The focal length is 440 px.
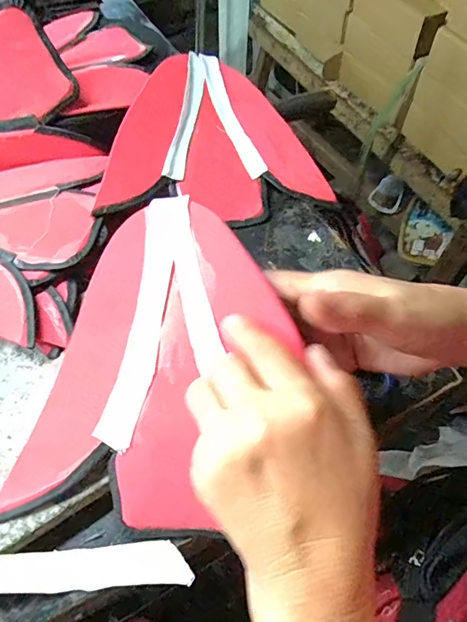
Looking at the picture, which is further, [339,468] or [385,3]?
[385,3]

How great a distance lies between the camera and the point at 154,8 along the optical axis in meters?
2.306

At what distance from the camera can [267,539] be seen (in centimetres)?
19.3

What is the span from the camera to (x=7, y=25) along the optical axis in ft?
1.323

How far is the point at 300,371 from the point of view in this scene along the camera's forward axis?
0.219m

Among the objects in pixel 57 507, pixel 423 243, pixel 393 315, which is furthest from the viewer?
pixel 423 243

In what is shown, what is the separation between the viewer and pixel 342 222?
48.52 inches

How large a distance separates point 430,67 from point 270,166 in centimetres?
50.2

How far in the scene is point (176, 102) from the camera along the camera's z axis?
18.22 inches

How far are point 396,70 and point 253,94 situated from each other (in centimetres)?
52.4

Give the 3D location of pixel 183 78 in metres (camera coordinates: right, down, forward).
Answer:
(-0.053, -0.249, 0.477)

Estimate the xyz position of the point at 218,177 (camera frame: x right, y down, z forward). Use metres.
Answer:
(-0.015, -0.136, 0.456)

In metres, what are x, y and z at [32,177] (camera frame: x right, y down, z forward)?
(-0.203, -0.134, 0.448)

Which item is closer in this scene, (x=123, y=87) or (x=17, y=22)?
(x=17, y=22)

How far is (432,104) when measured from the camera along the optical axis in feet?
2.628

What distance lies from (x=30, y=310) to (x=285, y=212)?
0.255 meters

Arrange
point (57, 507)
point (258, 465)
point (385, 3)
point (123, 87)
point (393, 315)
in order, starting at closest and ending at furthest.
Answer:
1. point (258, 465)
2. point (393, 315)
3. point (57, 507)
4. point (123, 87)
5. point (385, 3)

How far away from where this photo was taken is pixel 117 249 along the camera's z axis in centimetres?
30.7

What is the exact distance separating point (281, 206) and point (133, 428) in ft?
0.879

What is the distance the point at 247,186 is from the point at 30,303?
0.238 m

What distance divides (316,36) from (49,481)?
1.149 metres

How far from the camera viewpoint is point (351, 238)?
1.246 meters

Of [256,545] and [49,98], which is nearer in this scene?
[256,545]
